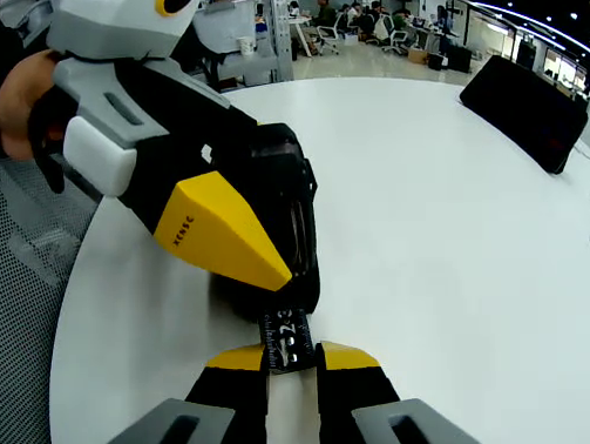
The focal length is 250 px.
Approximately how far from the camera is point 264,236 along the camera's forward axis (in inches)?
3.55

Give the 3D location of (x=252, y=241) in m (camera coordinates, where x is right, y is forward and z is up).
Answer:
(-0.015, 0.085, -0.007)

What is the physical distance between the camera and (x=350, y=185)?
20.1 centimetres

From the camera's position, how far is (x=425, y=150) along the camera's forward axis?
9.13 inches

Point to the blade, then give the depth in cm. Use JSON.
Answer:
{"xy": [286, 335], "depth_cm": 11.2}

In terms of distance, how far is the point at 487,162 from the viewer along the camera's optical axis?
0.219 metres

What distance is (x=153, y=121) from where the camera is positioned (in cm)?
8.4

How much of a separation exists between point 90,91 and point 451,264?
0.220m

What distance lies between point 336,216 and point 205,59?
987 millimetres

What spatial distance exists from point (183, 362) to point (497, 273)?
0.706 feet

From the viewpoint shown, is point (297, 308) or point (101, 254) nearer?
point (297, 308)

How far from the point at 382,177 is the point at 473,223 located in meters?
0.088

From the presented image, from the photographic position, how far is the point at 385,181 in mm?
201

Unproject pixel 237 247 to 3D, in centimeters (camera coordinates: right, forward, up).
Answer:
(-2.0, 8.4, -0.9)

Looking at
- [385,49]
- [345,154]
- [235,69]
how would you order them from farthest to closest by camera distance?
[385,49] → [235,69] → [345,154]

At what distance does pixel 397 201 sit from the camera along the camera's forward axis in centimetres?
18.5

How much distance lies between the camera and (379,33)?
11.826 ft
